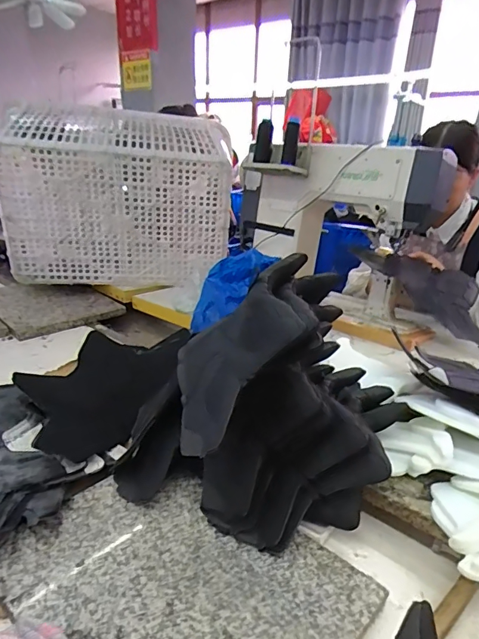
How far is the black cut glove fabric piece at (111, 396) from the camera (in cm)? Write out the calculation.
Edges: (43, 415), (190, 335)
Physical span ≈ 29.9 cm
Span in the image = √((190 − 43)² + (415 − 335)²) = 167 px
Focal length ≈ 440 px
Distance = focal length × physical span ÷ span in the image = 440 × 29.9 ÷ 167 = 78.8 cm
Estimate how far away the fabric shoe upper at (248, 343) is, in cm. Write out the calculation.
Edges: (304, 255), (183, 455)
Physical span ≈ 30.6 cm
Span in the image = √((304 − 183)² + (455 − 255)²) = 234 px
Distance = focal length × physical span ÷ span in the image = 440 × 30.6 ÷ 234 = 57.5 cm
